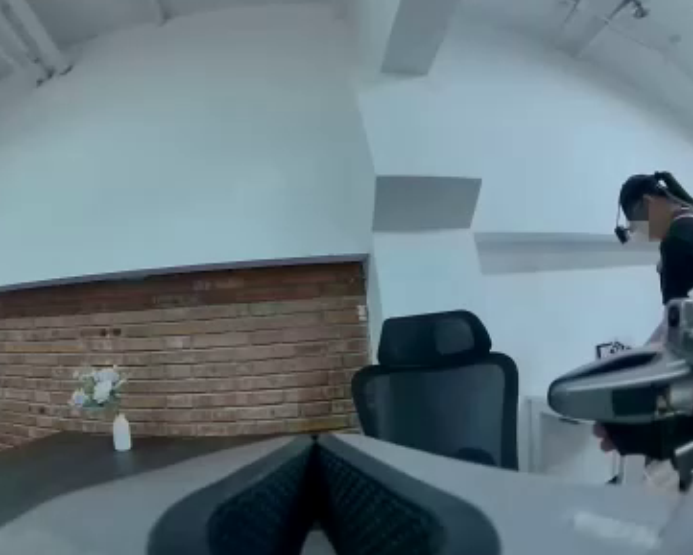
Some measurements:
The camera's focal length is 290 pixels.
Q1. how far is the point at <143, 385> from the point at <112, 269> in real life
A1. They're about 19.1in apart.

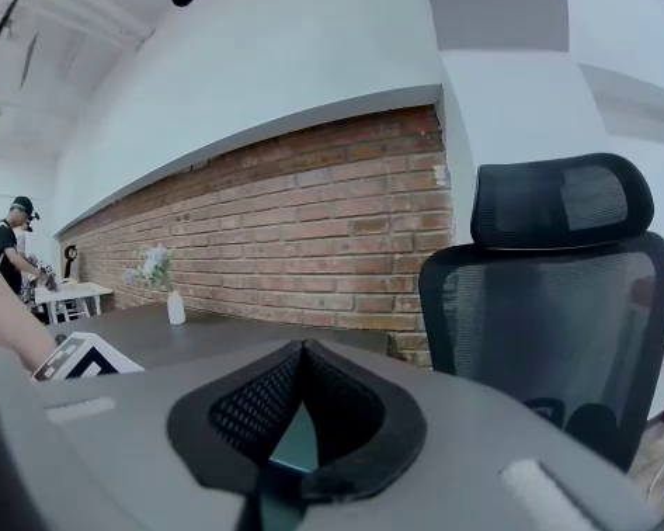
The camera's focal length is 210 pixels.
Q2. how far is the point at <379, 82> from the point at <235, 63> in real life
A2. They're about 22.6in apart.

